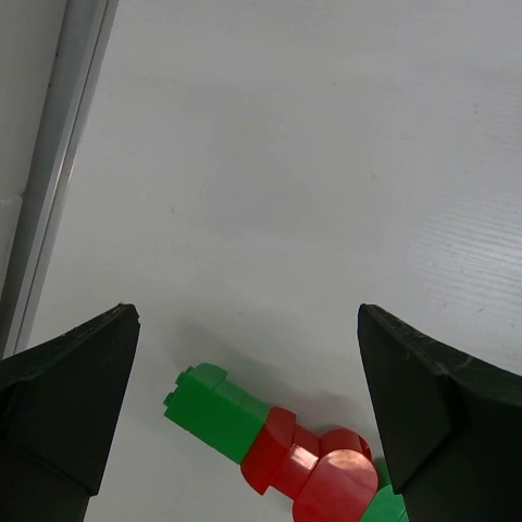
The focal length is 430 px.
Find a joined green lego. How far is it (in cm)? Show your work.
Pixel: (208, 405)
Opposite edges: (176, 381), (257, 434)
Apparent span = √((257 − 176)² + (434 − 381)²) = 97 px
True span ≈ 6.1 cm
Depth = focal length × true span / apparent span = 430 × 6.1 / 97 = 27.0 cm
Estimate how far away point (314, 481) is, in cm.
25.4
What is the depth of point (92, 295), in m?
0.351
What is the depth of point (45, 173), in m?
0.439
